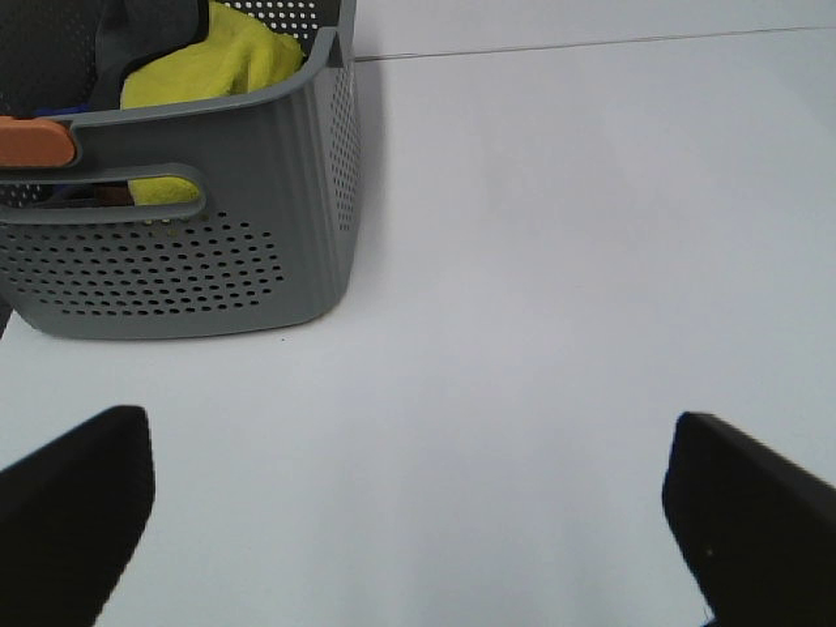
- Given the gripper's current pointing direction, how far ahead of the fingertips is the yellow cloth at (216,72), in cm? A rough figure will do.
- Roughly 37 centimeters ahead of the tips.
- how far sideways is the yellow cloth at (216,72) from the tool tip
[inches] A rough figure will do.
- Close to 5 inches to the left.
